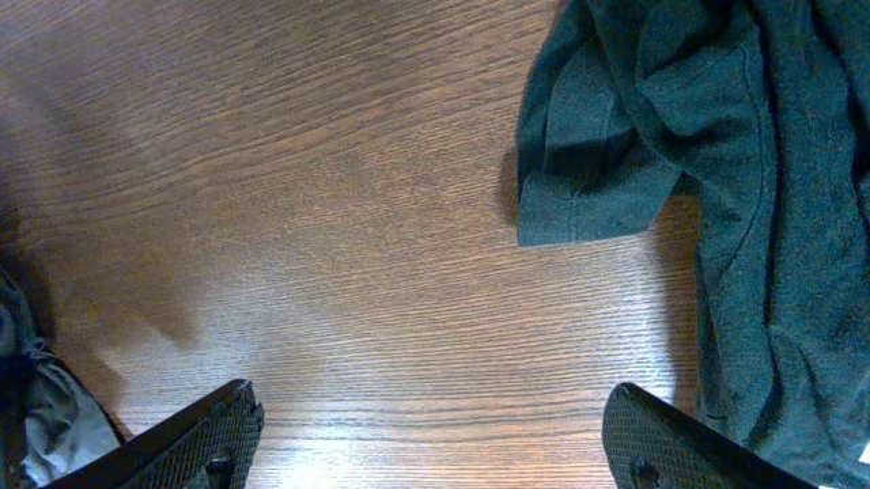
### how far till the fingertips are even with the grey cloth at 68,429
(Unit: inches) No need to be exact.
6 inches

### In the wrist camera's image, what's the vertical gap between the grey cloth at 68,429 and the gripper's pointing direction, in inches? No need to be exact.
down 7 inches

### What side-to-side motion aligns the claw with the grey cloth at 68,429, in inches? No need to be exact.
left 10 inches

